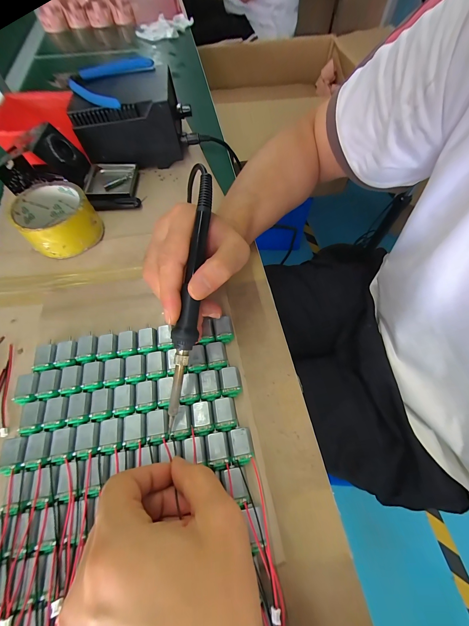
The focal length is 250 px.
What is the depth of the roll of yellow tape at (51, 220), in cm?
30.9
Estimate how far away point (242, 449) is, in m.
0.20
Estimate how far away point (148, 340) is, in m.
0.25
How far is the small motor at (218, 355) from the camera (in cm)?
24.7
